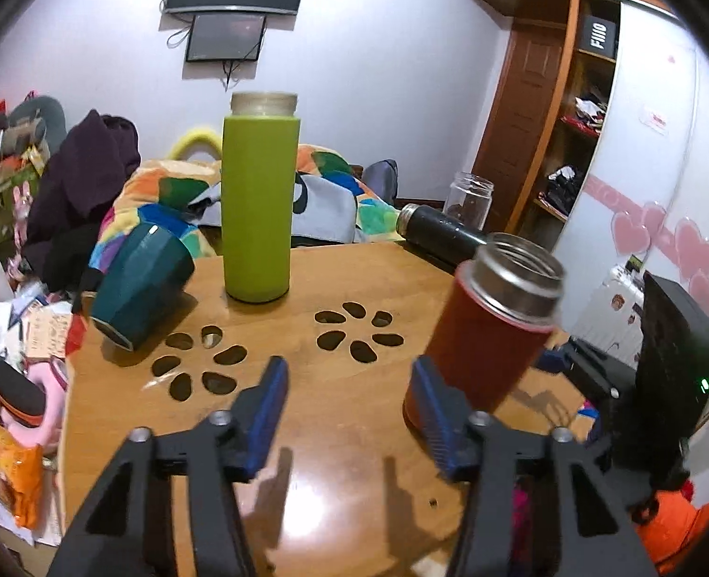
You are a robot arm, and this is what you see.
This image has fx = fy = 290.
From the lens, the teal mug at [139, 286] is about one hundred seventy-one millimetres away.
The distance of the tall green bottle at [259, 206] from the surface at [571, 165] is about one thousand eight hundred ninety millimetres.
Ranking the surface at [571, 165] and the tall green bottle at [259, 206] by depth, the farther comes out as the surface at [571, 165].
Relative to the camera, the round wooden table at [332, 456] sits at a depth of one hundred fifty-four millimetres.
